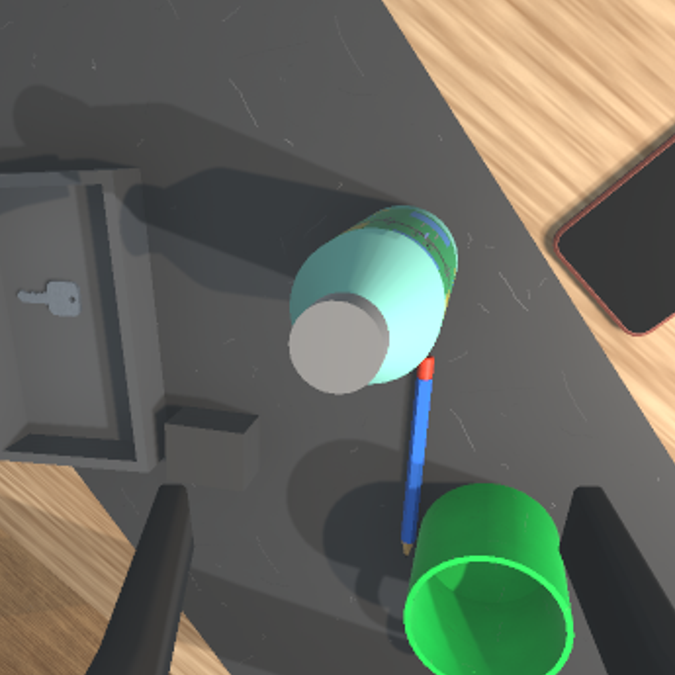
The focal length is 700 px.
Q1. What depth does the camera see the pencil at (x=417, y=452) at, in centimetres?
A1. 39.4 cm

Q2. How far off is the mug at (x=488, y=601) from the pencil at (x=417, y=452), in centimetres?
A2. 10.4 cm

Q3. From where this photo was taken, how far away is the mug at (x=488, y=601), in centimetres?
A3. 41.4 cm

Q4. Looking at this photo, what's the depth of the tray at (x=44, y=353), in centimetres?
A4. 43.4 cm

